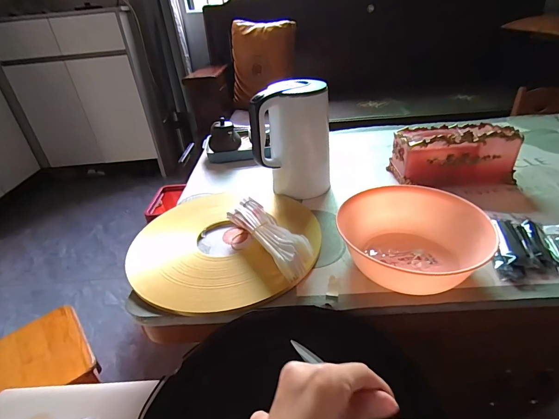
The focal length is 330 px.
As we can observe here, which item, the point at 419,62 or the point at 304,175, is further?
the point at 419,62

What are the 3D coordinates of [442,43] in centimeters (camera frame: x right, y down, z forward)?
(88.5, -90.3, 178.0)

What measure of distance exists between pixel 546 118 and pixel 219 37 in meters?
1.79

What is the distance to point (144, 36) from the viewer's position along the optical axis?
207.1 cm

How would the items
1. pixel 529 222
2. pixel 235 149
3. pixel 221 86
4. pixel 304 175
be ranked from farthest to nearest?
pixel 221 86, pixel 235 149, pixel 304 175, pixel 529 222

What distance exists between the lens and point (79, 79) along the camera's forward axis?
6.470ft

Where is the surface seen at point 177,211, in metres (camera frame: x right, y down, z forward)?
(-0.244, 0.005, 0.781)

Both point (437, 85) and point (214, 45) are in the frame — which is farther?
point (214, 45)

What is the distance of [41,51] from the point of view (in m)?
1.90

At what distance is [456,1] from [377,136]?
1.16 metres

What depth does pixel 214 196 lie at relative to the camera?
2.769 feet

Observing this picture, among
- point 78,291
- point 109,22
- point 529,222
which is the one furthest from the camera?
point 109,22

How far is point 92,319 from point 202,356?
3.287ft

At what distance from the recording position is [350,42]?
78.79 inches

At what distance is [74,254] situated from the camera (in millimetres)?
1650

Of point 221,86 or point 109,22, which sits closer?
point 221,86

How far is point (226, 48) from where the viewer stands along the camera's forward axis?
2.08 m

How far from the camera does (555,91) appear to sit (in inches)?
58.98

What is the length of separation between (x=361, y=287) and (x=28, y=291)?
1540 mm

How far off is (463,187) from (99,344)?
123.0cm

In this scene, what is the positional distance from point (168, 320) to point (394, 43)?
199.1 centimetres

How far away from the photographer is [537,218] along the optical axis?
66.5cm

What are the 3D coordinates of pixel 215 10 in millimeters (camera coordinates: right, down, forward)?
(-394, -1226, 2012)
